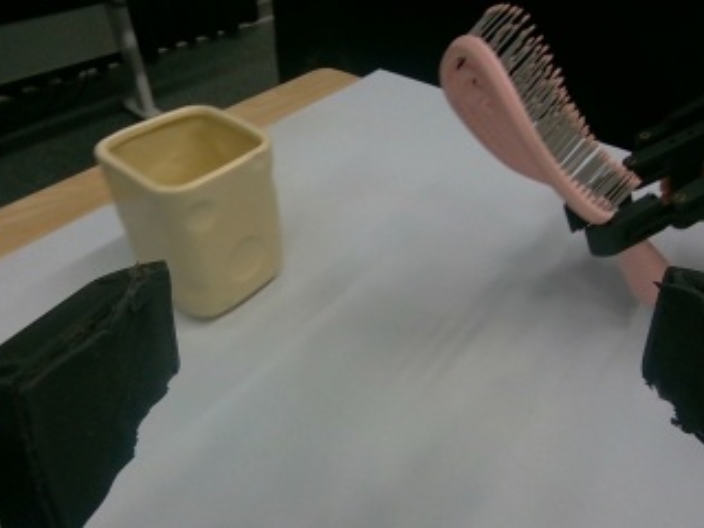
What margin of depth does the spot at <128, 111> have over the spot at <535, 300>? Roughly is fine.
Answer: 1488 millimetres
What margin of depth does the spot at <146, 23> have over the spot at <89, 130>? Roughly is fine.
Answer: 383 millimetres
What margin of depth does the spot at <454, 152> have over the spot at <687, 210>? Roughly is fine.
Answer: 254 millimetres
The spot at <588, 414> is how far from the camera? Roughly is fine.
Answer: 282 millimetres
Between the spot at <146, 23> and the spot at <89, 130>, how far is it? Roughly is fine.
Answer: 698 millimetres
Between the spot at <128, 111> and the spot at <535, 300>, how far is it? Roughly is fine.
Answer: 1886 millimetres
